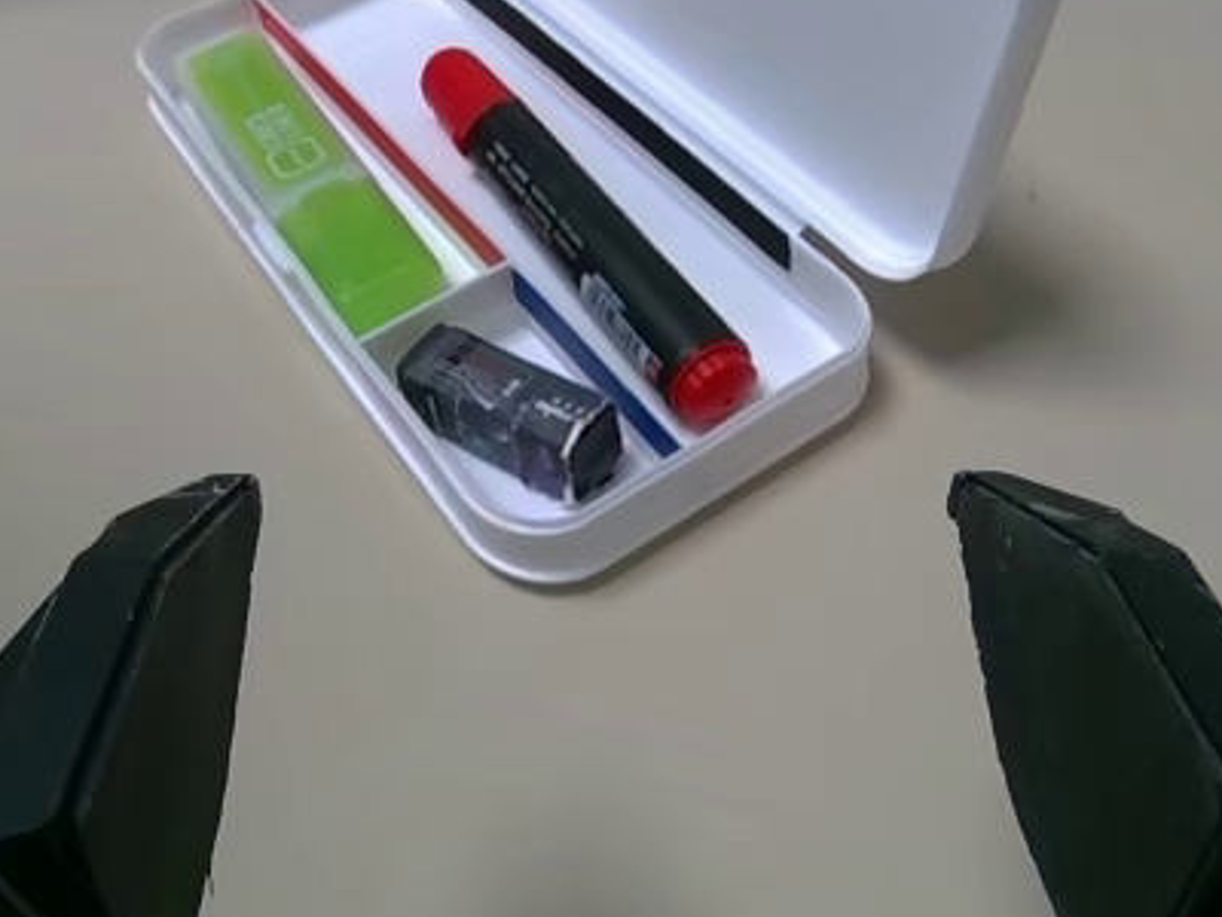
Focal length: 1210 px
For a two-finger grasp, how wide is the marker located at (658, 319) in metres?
0.015 meters
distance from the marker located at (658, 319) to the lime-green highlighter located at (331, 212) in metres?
0.077 meters
